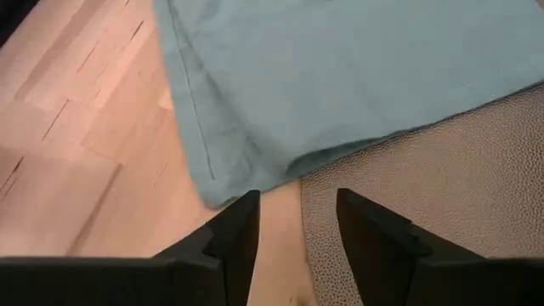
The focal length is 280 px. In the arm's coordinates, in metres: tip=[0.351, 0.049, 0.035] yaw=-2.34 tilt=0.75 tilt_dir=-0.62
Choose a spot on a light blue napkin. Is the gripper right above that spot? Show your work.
Light blue napkin: pixel (304, 76)
Where the gripper would land: (305, 220)
Error right in the picture: about 0.004 m
Error up in the picture: about 0.091 m
Picture right, in the arm's axes = (cos(yaw), sin(yaw)) = (cos(-2.34), sin(-2.34)) = (-0.696, -0.718)
Picture up, in the arm's axes = (-sin(yaw), cos(yaw)) = (0.718, -0.696)
Move = error right * picture right + error up * picture up = 0.004 * (-0.696, -0.718) + 0.091 * (0.718, -0.696) = (0.063, -0.066) m
Target = tip + move = (0.351, 0.049) + (0.063, -0.066) = (0.414, -0.017) m
Length of the move = sqrt(0.063^2 + (-0.066)^2) = 0.091 m
Lined up (within 0.02 m)? 0.091 >= 0.02, so no
